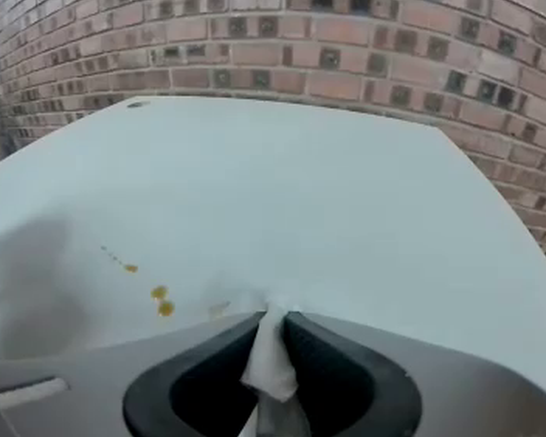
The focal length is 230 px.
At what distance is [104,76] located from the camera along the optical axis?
1.819 feet

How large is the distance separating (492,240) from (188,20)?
686 mm

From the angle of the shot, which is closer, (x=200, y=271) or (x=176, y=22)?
(x=200, y=271)

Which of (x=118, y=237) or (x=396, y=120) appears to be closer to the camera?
(x=118, y=237)

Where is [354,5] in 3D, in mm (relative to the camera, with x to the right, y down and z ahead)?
(162, -420, 340)

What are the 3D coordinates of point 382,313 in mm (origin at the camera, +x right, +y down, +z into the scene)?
(66, 59, 131)

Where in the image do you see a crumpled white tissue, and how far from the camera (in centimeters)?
[270, 369], 8.6 centimeters

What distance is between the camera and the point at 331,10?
0.357m

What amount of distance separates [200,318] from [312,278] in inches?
2.89

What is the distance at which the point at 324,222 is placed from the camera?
0.193m

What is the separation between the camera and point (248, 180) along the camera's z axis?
0.236 m

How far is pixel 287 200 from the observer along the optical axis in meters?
0.213

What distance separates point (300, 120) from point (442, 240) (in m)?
0.314

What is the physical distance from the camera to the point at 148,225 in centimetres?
18.1

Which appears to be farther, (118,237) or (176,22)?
(176,22)

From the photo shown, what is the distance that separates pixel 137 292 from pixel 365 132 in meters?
0.386

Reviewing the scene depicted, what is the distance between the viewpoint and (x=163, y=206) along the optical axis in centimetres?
20.0

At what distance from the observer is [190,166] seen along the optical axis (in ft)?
0.843
